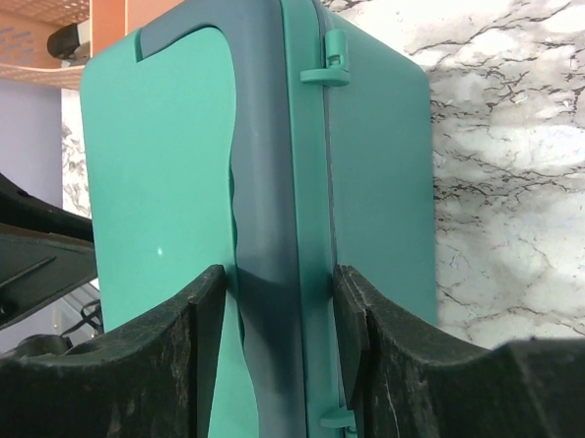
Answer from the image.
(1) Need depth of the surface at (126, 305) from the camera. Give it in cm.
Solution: 20.6cm
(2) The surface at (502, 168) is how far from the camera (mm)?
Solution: 222mm
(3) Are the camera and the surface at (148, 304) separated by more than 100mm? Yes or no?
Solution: yes
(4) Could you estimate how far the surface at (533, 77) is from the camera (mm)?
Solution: 208mm
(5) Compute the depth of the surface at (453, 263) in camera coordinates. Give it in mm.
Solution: 246mm
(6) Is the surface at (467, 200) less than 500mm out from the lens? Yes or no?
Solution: yes
